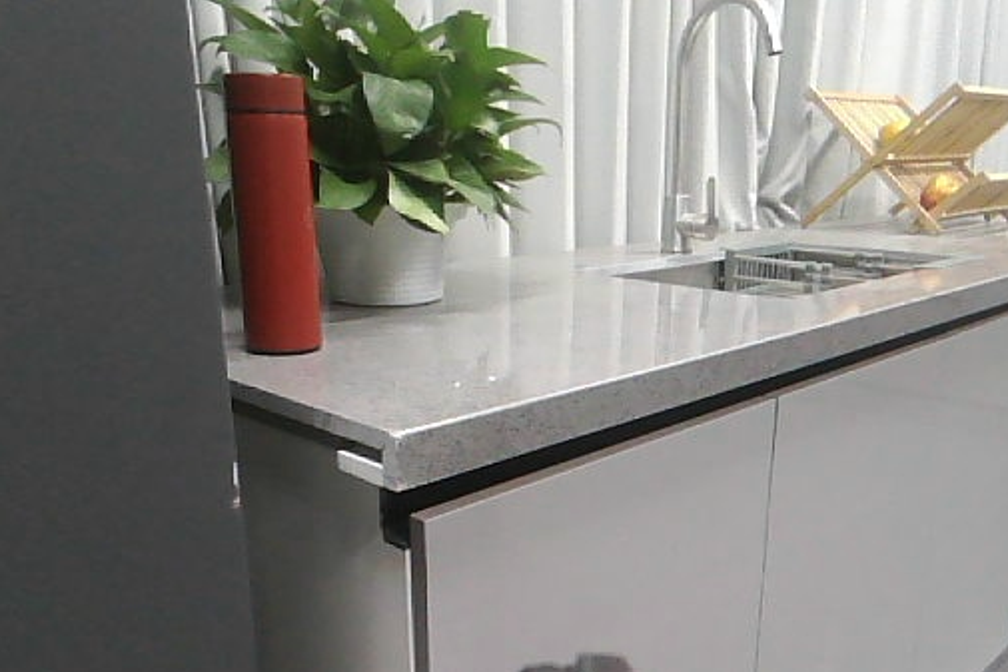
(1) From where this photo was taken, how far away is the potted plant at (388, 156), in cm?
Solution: 100.9 centimeters
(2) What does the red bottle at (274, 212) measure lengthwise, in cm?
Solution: 23.4 centimeters
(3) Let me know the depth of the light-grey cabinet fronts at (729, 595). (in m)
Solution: 1.027 meters
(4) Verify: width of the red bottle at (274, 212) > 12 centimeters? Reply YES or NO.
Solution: NO
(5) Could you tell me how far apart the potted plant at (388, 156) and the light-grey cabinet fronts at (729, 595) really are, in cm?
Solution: 57.7 centimeters
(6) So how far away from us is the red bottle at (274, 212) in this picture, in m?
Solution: 0.831 meters
